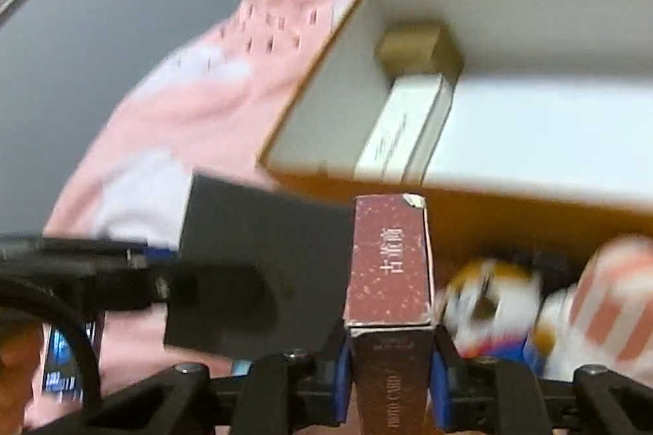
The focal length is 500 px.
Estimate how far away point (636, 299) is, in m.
0.197
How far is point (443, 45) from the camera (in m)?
0.421
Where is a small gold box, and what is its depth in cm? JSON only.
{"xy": [409, 47], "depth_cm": 42.2}
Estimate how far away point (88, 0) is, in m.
1.112
